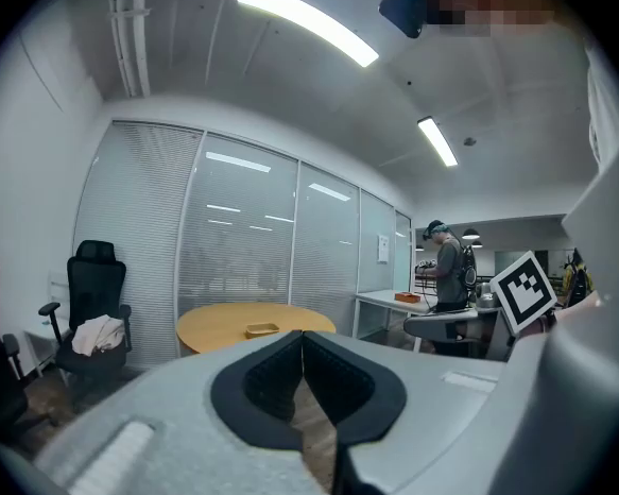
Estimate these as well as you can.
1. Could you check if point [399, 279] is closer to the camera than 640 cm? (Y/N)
Y
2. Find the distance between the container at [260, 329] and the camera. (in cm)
From where the picture was taken, the container at [260, 329] is about 78.5 cm away.
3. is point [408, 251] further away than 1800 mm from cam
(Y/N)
Y
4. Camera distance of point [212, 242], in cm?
Point [212, 242] sits 133.4 cm from the camera.
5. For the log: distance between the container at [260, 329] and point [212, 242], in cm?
The segment joining the container at [260, 329] and point [212, 242] has a length of 96.8 cm.
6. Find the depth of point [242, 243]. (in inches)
From the viewpoint of this photo, point [242, 243] is 58.4 in away.
